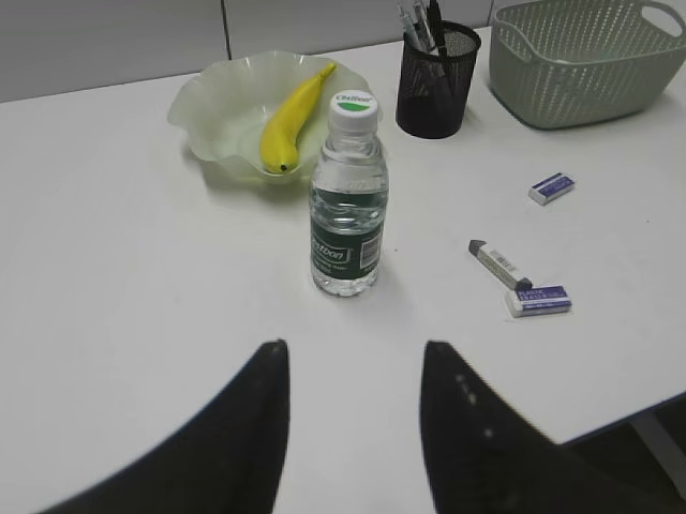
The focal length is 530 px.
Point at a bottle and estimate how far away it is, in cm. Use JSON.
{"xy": [345, 205], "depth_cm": 36.5}
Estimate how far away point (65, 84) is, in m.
0.630
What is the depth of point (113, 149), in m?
0.563
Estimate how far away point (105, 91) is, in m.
0.639
